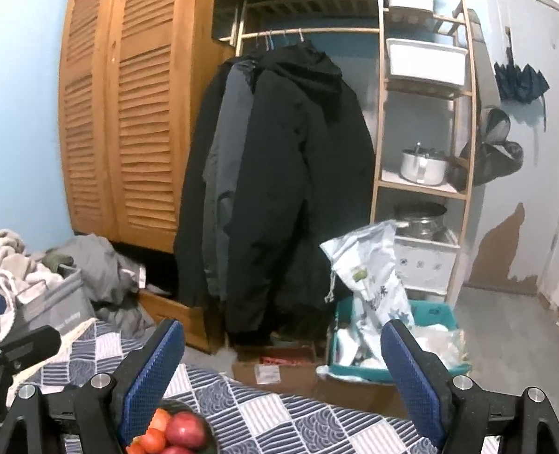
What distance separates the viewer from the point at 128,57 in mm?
727

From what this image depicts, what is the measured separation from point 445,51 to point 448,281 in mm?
661

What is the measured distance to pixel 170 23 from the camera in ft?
2.114

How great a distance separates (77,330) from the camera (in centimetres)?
56.7

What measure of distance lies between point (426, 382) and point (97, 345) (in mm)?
723

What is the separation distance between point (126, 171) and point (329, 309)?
782 mm

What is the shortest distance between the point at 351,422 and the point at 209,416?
0.253 metres

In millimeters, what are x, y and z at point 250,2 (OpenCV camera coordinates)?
(-109, -829, 815)

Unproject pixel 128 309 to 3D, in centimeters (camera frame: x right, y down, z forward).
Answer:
(-58.5, 30.8, 96.5)

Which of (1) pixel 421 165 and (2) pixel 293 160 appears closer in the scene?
(2) pixel 293 160

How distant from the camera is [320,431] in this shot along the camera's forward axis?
0.391 metres

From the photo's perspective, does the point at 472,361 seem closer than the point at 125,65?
No

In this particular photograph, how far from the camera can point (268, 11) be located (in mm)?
888

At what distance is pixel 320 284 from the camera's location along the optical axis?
0.707 meters

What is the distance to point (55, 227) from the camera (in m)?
1.019

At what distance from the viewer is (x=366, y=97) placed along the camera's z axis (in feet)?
3.221

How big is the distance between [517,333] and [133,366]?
1.671 metres

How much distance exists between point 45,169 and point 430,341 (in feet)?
4.992

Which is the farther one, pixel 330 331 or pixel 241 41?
pixel 241 41

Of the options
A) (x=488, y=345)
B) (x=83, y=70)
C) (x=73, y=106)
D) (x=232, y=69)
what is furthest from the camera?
(x=488, y=345)

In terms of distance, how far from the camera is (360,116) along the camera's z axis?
92.2 cm

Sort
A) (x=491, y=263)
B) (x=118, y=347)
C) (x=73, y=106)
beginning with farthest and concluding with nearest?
(x=491, y=263) > (x=73, y=106) > (x=118, y=347)

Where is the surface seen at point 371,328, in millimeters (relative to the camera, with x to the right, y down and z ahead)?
(225, 243, 642)
